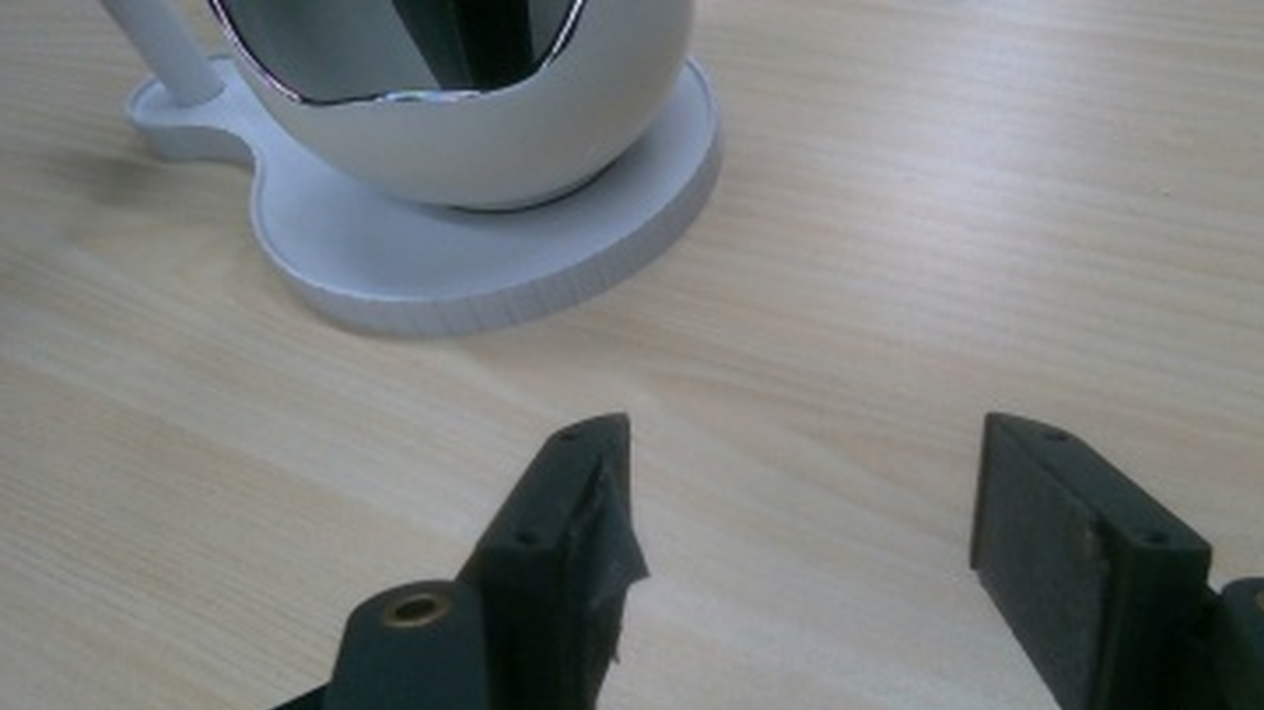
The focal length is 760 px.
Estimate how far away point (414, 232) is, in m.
0.242
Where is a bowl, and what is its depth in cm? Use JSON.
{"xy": [470, 99], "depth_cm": 18.7}
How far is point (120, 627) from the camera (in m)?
0.186
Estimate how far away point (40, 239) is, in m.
0.284
